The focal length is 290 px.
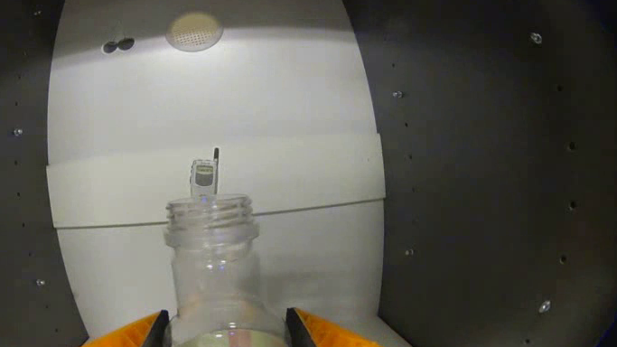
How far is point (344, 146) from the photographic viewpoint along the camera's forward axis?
0.28 meters

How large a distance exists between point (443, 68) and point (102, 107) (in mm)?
296

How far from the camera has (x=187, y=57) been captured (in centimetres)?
24.0

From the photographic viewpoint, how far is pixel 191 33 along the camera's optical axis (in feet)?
0.79

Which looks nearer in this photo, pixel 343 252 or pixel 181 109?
pixel 181 109

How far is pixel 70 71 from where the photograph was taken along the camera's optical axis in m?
0.20

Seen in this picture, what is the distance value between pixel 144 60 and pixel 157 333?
267mm

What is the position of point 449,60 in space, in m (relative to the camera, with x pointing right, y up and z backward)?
(0.104, 0.088, -0.170)

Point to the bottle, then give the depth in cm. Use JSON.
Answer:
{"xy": [225, 330], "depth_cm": 9.9}

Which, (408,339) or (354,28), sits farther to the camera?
(354,28)

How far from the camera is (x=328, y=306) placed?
27.4cm

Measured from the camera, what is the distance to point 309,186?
265 millimetres

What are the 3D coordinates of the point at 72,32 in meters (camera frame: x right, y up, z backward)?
(-0.247, 0.192, -0.201)

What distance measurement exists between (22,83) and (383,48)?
344 mm

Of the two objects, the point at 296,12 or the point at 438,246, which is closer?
the point at 438,246

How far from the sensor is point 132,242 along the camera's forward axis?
22.0 centimetres

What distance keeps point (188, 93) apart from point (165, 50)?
0.06 metres

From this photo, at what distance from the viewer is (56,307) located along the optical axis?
0.541 feet
